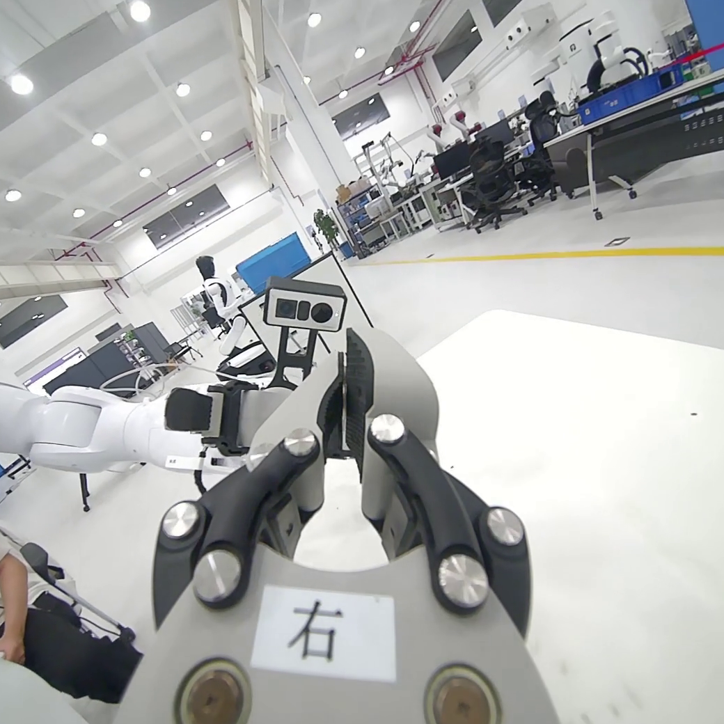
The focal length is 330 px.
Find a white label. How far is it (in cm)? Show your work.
Pixel: (310, 619)
Opposite edges: (257, 627), (395, 640)
Size in pixels = √((395 - 257)² + (640 - 627)²) = 139 px
Actual size ≈ 2.5 cm
Depth = focal length · actual size / size in pixels = 330 · 2.5 / 139 = 5.9 cm
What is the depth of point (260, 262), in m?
2.160
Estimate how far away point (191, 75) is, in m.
4.098
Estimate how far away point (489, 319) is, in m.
0.642
